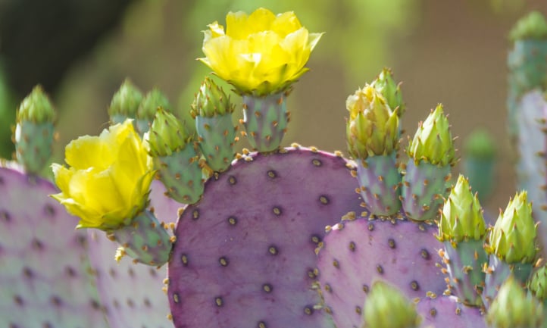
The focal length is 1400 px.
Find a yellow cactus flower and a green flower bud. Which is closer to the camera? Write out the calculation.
Yellow cactus flower: pixel (259, 51), depth ≈ 87.1 cm
Green flower bud: pixel (514, 232), depth ≈ 77.7 cm
Depths: 77.7 < 87.1
Answer: green flower bud
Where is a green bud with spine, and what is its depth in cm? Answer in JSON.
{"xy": [374, 150], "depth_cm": 85.9}
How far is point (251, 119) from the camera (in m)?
0.903
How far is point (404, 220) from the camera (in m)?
0.875
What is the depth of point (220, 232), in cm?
93.0
